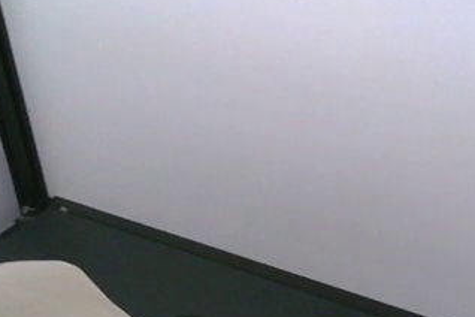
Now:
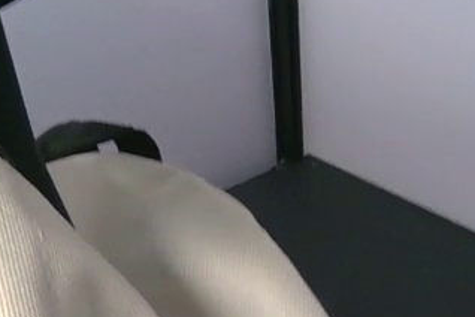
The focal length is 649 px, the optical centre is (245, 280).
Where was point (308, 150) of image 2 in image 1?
[53, 191]
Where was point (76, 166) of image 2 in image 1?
moved
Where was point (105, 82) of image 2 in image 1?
out of view
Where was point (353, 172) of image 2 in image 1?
[111, 212]
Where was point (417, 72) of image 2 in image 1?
[161, 101]
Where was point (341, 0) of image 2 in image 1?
[59, 25]
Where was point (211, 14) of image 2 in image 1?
out of view
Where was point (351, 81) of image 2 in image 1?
[89, 114]
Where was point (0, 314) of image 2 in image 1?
moved
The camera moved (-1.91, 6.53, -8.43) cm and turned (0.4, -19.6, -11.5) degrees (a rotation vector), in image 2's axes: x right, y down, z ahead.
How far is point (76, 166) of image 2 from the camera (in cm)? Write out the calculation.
Same point in image 1: it moved, so can't triangulate
Depth by eye ≈ 17.4 cm
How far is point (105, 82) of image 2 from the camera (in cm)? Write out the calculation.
Same point in image 1: out of view, so can't triangulate
Depth by eye ≈ 74.3 cm
